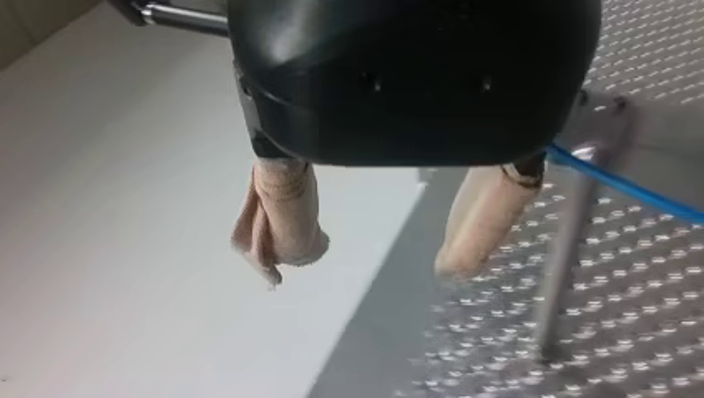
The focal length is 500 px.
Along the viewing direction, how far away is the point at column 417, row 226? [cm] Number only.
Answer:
37.2
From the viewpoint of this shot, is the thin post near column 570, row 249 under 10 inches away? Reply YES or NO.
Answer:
YES
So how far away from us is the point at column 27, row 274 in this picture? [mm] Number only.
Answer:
1364
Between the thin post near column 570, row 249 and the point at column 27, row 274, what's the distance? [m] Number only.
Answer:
1.515
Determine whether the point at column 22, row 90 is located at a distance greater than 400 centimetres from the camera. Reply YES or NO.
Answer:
NO
